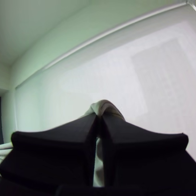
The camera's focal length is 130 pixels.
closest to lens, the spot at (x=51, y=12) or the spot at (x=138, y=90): spot at (x=138, y=90)
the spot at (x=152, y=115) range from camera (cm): 57
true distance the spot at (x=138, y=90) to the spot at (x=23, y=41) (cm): 124
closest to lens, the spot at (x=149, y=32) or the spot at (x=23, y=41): spot at (x=149, y=32)
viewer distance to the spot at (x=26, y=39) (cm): 105
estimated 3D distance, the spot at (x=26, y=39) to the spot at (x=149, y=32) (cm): 118
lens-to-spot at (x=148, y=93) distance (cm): 58
